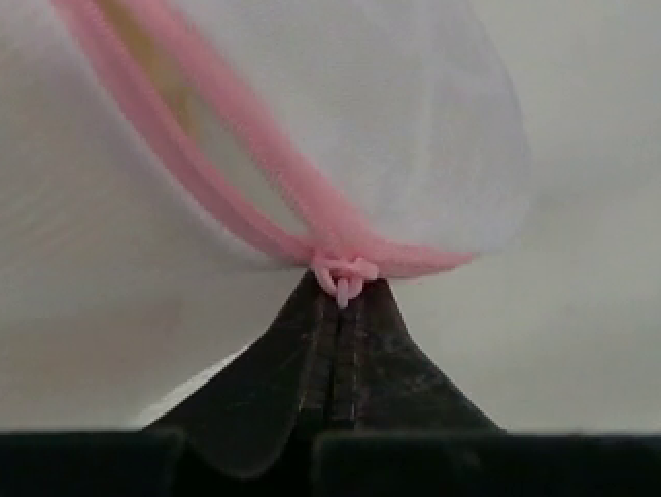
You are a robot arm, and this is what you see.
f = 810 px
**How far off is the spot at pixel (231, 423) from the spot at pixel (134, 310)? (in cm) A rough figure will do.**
21

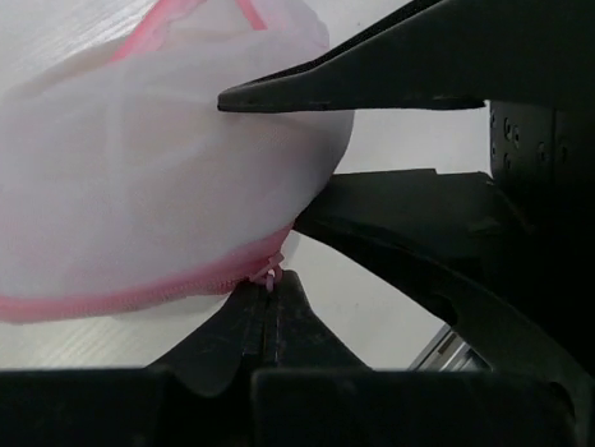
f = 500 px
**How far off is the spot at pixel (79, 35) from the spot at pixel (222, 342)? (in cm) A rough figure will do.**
24

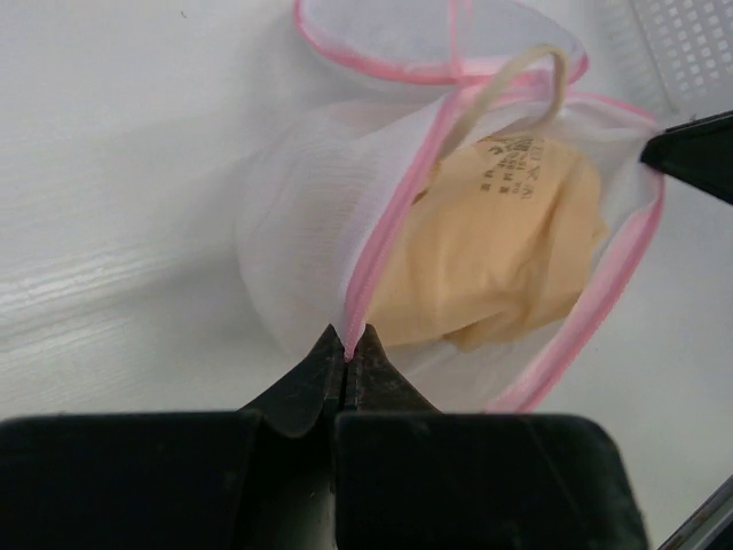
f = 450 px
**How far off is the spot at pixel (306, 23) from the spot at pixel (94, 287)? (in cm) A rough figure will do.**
19

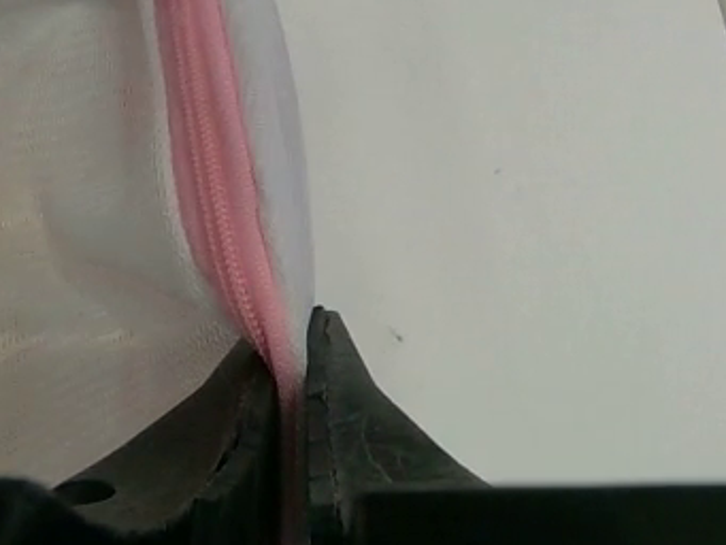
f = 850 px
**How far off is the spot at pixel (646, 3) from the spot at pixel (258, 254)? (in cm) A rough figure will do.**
41

